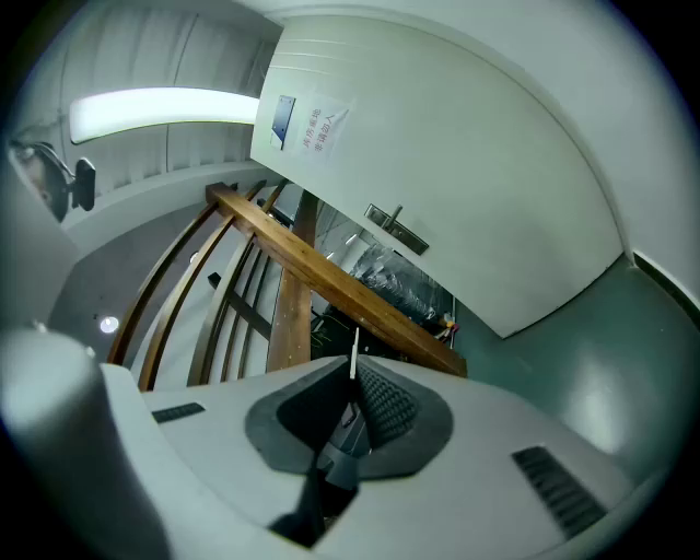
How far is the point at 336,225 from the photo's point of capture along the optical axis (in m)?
4.565

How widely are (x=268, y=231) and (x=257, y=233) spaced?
8.5 cm

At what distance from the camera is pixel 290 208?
3.784 metres

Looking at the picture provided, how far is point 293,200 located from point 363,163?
357.1 cm

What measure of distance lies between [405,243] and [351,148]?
1.692ft

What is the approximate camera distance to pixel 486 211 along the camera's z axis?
0.544 m

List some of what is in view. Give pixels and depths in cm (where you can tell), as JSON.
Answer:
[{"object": "door handle", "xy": [396, 229], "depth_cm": 77.3}, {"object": "thin key", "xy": [354, 349]}]

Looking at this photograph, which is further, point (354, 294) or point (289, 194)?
point (289, 194)

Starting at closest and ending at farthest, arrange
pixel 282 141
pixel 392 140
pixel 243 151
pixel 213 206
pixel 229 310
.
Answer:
pixel 392 140
pixel 282 141
pixel 213 206
pixel 243 151
pixel 229 310

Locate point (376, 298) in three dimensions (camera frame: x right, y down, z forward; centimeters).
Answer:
(15.5, 12.6, 101.6)

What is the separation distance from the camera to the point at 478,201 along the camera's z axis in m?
0.538

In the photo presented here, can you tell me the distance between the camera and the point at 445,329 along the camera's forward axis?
1.349 m

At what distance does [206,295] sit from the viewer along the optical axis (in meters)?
1.773

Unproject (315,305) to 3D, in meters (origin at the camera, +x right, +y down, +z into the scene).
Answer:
(-0.388, 0.297, 1.724)

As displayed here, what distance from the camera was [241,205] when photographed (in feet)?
3.285

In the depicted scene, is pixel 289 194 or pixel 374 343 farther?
pixel 289 194

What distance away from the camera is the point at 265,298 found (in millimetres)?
2234

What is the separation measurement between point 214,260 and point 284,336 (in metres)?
2.273
